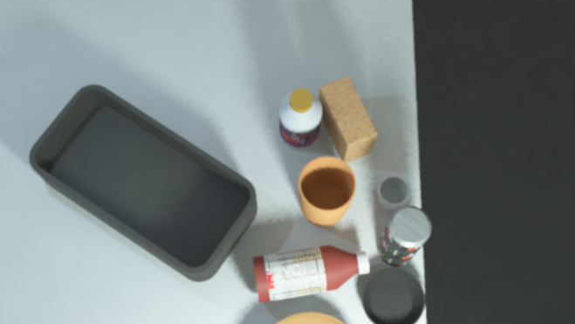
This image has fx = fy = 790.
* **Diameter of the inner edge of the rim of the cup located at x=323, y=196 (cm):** 7.0 centimetres
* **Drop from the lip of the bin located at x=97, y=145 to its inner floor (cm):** 5.8 centimetres
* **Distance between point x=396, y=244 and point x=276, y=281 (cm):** 16.5 centimetres
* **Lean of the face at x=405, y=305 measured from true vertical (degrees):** 90°
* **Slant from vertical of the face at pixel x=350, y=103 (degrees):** 90°
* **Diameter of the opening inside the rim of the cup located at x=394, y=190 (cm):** 3.8 centimetres
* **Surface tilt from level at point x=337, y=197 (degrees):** 1°
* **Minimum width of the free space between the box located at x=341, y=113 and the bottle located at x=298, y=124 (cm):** 0.9 centimetres
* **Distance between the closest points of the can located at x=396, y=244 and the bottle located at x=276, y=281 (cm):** 2.1 centimetres
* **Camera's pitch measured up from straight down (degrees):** 18°
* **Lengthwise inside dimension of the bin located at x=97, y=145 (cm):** 27.7 centimetres
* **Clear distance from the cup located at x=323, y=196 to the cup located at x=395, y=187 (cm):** 3.7 centimetres
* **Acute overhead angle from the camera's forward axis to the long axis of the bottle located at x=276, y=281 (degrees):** 79°
